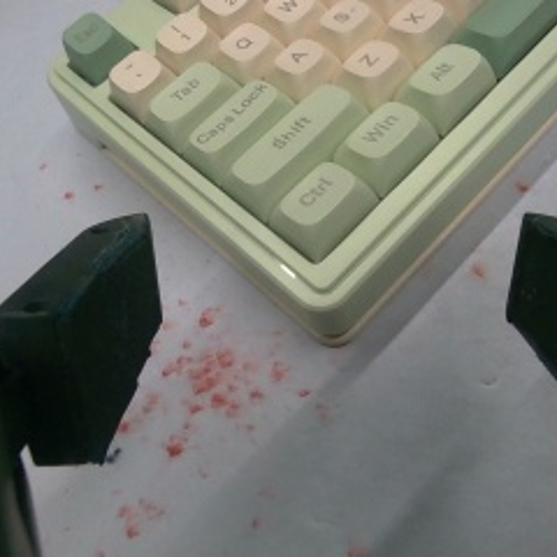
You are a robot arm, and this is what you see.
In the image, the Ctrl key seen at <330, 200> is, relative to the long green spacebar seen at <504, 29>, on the left.
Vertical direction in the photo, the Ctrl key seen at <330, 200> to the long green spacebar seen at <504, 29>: up.
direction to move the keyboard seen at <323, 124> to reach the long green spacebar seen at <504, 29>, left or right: right
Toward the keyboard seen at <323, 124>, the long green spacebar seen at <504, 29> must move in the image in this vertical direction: down.
